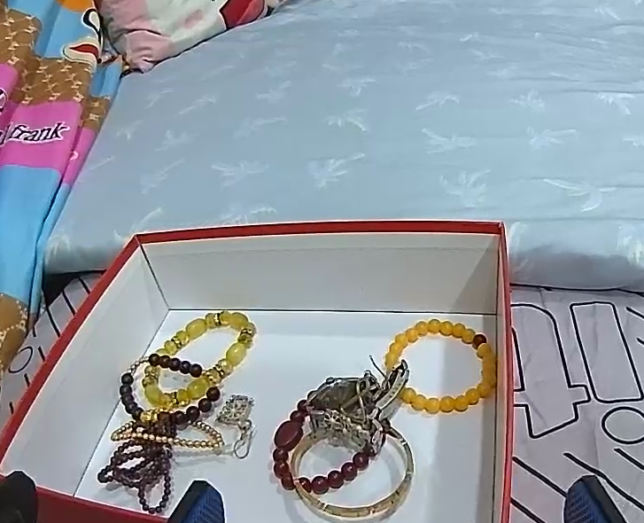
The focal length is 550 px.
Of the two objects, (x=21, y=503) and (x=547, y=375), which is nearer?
(x=21, y=503)

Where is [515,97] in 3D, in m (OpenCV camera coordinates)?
(0.182, -0.166, 0.499)

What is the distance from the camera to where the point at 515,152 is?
1.326ft

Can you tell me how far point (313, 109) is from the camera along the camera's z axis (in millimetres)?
528

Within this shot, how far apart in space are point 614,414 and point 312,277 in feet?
0.622

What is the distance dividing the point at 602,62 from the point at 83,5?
745mm

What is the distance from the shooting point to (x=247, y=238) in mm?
326

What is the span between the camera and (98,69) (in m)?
0.708

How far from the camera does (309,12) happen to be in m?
0.878

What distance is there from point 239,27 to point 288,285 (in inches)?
28.89

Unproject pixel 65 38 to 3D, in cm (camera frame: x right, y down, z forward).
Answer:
(-37.1, -32.9, 68.5)

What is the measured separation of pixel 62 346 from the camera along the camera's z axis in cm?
27.6

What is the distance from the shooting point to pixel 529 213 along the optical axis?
33.7 cm

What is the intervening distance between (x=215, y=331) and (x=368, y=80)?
0.351 metres

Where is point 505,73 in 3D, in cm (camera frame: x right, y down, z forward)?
(19.3, -21.3, 55.7)

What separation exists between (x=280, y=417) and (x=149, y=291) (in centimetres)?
13.4

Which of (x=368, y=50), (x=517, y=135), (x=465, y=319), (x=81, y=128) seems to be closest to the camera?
(x=465, y=319)

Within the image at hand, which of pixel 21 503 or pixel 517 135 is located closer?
pixel 21 503

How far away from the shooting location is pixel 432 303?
0.322m

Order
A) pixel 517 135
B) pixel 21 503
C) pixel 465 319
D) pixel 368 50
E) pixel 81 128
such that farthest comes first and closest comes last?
pixel 368 50 → pixel 81 128 → pixel 517 135 → pixel 465 319 → pixel 21 503

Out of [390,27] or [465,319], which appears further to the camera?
[390,27]

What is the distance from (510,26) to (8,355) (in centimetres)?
73.0

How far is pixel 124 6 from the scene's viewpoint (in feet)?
2.523
